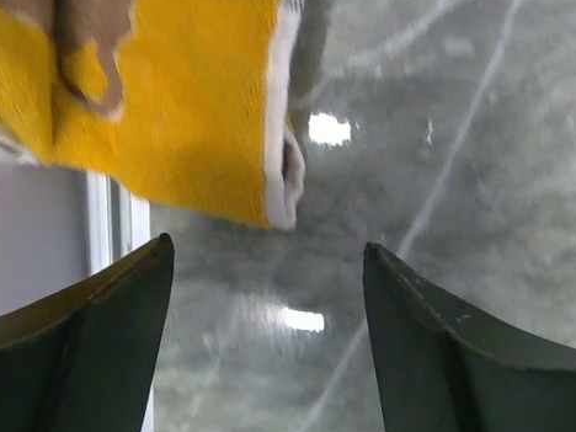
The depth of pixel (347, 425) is 177 mm.
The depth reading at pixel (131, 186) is 167 mm.
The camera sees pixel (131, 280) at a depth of 111 mm.
